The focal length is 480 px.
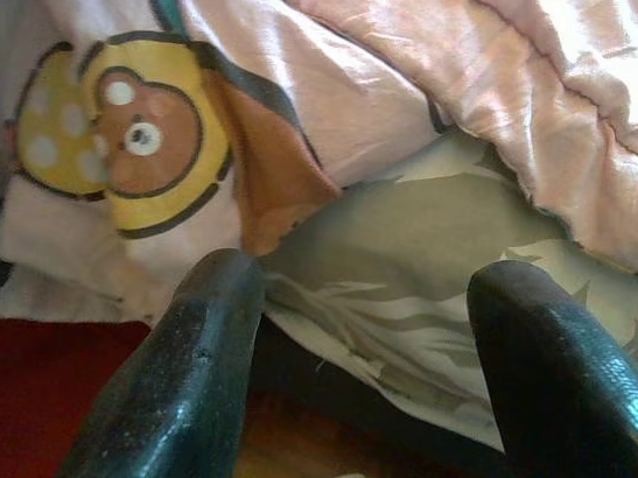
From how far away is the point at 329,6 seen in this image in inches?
8.29

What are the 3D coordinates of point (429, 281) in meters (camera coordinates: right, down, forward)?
(0.059, 0.023, 0.249)

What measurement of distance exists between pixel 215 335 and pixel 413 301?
208 mm

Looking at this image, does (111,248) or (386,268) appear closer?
(111,248)

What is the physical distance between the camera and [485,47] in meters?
0.213

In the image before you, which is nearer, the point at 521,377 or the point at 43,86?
the point at 521,377

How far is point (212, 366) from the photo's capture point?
63 mm

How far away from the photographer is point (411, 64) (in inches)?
8.24

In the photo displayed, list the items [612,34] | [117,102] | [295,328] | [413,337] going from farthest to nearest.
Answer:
1. [295,328]
2. [413,337]
3. [612,34]
4. [117,102]

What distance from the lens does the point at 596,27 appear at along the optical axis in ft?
0.731

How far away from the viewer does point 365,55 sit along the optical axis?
0.668 feet

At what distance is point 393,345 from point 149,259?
0.169 m

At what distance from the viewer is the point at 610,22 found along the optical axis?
0.745 ft

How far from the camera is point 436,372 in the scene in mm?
309

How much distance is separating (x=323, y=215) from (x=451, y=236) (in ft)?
0.216

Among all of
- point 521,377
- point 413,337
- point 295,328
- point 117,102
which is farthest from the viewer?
point 295,328

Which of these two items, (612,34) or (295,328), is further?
(295,328)

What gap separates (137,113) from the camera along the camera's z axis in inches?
7.45

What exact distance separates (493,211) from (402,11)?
0.102 metres

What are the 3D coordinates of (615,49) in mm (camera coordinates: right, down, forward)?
(140, -89, 218)

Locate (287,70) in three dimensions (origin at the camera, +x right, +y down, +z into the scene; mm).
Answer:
(-13, -69, 196)

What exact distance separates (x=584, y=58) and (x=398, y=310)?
158 millimetres

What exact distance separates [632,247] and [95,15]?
246 mm
